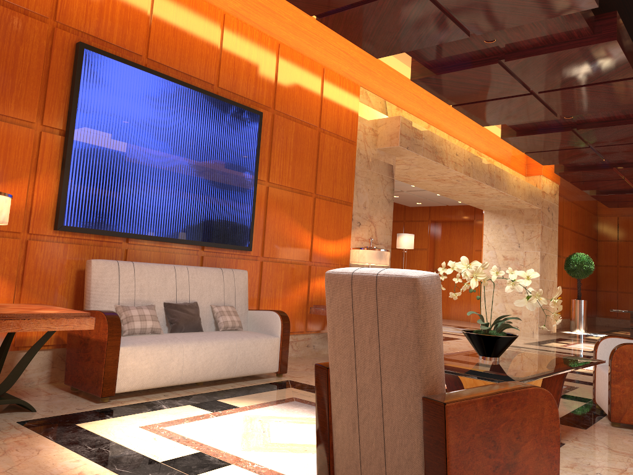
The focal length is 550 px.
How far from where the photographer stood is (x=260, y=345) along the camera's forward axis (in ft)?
15.3

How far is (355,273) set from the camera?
2.01m

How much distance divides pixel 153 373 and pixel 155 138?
6.48 ft

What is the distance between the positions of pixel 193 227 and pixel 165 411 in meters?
1.89

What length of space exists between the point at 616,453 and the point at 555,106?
486cm

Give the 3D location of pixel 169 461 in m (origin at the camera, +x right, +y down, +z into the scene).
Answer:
(-0.70, 1.17, 2.61)

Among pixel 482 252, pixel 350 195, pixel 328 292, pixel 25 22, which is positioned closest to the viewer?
pixel 328 292

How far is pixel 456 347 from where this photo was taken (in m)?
8.23

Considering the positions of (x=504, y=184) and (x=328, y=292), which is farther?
(x=504, y=184)

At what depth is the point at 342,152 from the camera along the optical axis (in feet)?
22.6

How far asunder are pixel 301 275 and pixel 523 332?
7670mm

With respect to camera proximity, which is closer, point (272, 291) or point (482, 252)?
point (272, 291)

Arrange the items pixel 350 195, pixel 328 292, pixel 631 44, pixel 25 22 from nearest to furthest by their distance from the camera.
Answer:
pixel 328 292 < pixel 25 22 < pixel 631 44 < pixel 350 195

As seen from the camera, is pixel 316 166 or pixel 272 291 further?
pixel 316 166

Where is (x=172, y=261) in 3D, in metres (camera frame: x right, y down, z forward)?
(-1.28, 0.41, 4.88)

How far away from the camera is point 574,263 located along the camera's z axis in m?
13.5

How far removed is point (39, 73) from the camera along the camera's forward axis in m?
4.00

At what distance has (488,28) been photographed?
503cm

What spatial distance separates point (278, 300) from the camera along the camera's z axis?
5.94 m

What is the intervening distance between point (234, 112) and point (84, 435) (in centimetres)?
336

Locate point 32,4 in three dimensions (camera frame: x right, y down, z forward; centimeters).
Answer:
(-206, -153, 398)

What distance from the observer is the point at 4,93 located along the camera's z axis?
381cm

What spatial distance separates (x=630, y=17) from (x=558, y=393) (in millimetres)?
5039
